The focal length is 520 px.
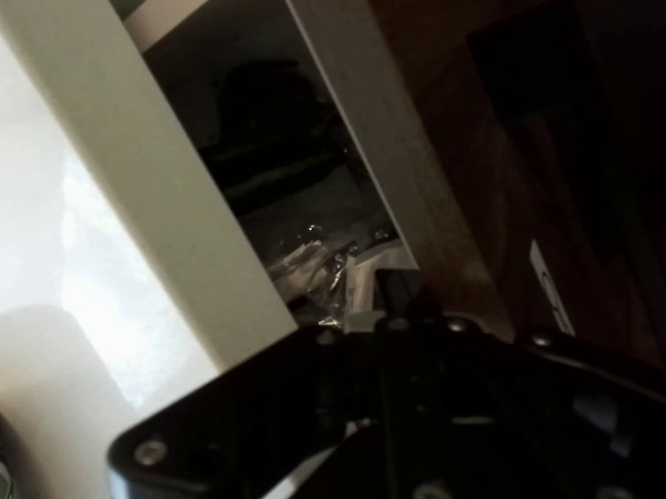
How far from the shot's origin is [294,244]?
269 mm

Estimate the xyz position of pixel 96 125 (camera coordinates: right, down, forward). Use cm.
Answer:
(-6.3, -3.3, 13.3)

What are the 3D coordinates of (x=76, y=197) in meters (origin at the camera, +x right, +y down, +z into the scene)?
(-0.071, -0.014, 0.139)

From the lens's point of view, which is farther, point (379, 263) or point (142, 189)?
point (379, 263)

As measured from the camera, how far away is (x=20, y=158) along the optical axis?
0.464 feet

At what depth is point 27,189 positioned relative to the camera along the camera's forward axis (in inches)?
5.81

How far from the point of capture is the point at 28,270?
0.561 ft

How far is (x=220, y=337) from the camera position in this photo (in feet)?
0.50

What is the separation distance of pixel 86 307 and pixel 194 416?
9.4cm

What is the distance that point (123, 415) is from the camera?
193 millimetres

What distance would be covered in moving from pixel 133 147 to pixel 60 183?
0.075 feet

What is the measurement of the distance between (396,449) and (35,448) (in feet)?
0.82

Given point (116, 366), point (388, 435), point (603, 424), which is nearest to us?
point (388, 435)

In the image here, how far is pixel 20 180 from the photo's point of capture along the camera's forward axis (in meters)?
0.15

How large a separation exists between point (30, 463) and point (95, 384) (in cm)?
12.4

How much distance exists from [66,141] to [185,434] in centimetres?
8.5

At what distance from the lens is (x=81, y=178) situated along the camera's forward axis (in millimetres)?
134

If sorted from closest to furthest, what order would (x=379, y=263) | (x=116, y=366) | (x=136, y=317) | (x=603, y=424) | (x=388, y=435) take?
(x=388, y=435), (x=603, y=424), (x=136, y=317), (x=116, y=366), (x=379, y=263)

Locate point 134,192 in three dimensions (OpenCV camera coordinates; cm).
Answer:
(-5.4, -1.6, 13.8)

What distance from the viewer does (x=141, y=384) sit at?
0.17 m

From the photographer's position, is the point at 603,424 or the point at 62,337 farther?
the point at 62,337

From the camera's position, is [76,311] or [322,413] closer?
[322,413]

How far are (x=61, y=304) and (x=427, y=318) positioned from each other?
12.3cm
